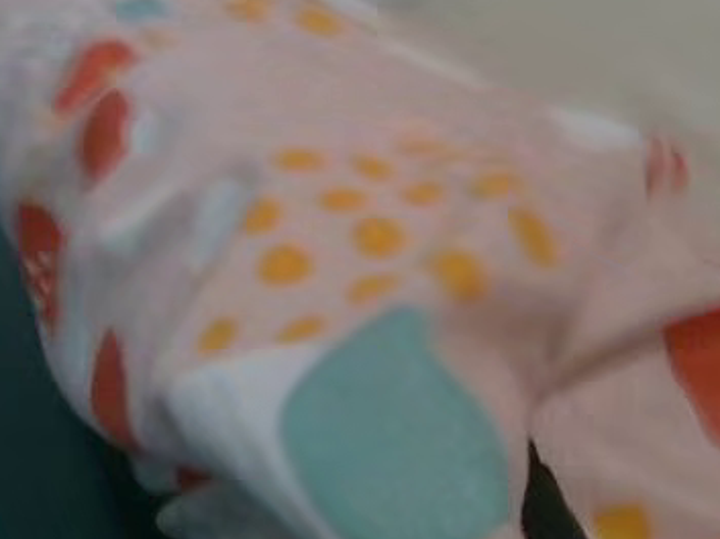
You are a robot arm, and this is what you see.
The camera is separated from pixel <147, 231> by 113mm.
The distance from the camera to pixel <439, 435> is 62mm.
Pixel <143, 219> has a depth from the camera of 116mm.
The distance from the camera to pixel <347, 174> comes out to 108mm.
